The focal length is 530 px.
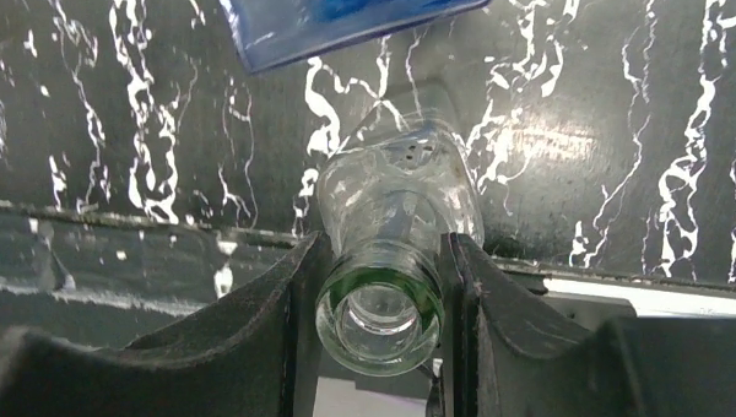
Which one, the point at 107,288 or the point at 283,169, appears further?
the point at 107,288

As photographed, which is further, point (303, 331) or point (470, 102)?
point (470, 102)

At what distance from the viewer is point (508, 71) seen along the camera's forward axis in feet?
1.154

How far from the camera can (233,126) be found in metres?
0.401

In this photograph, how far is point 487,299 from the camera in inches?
3.64

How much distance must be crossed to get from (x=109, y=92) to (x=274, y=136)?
0.127 meters

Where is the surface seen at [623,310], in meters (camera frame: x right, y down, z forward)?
(0.199, 0.080, 0.401)

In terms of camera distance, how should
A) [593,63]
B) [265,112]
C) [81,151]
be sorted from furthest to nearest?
[81,151] → [265,112] → [593,63]

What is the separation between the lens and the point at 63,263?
47.5 centimetres

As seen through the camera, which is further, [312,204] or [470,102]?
[312,204]

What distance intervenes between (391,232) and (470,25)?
0.248 metres

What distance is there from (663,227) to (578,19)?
0.541 ft

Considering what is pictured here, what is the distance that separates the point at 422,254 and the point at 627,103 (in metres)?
0.279

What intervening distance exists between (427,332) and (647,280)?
33.4 cm

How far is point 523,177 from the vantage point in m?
0.378

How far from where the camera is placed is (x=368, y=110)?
0.379 metres

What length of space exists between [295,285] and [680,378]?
0.265 feet

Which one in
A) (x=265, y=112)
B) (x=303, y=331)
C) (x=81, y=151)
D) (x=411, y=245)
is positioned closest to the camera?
(x=303, y=331)

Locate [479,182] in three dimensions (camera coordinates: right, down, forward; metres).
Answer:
(0.082, -0.019, 0.384)

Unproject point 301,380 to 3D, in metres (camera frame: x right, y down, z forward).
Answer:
(-0.013, 0.034, 0.107)

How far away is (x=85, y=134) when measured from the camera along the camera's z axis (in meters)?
0.424

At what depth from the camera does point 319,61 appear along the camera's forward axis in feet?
1.219

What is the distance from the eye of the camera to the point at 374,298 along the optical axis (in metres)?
0.129
